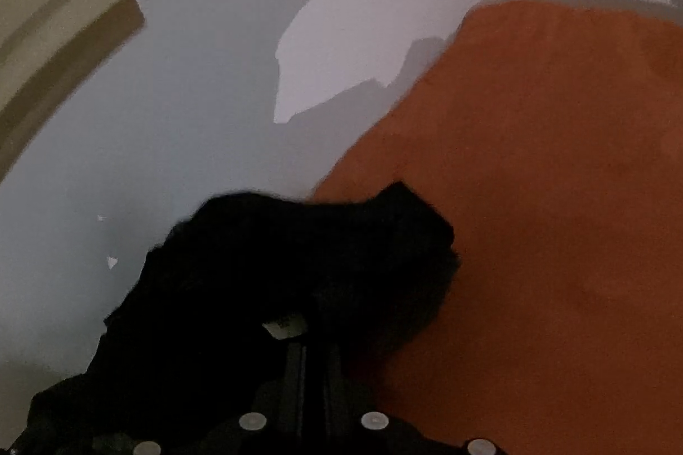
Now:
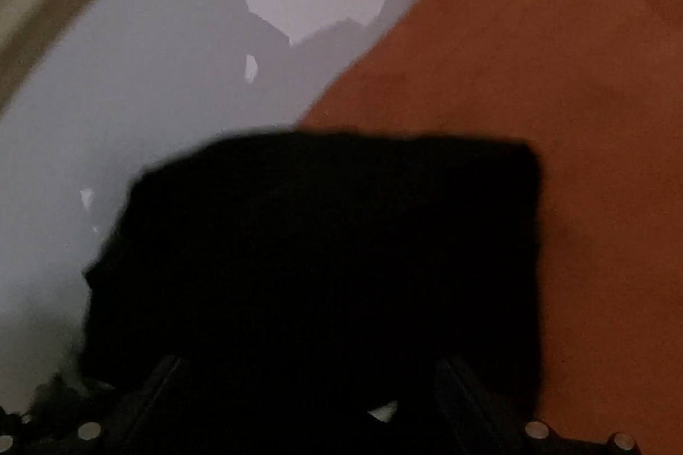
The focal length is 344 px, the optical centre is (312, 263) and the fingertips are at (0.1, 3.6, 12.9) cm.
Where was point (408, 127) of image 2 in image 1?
[423, 191]
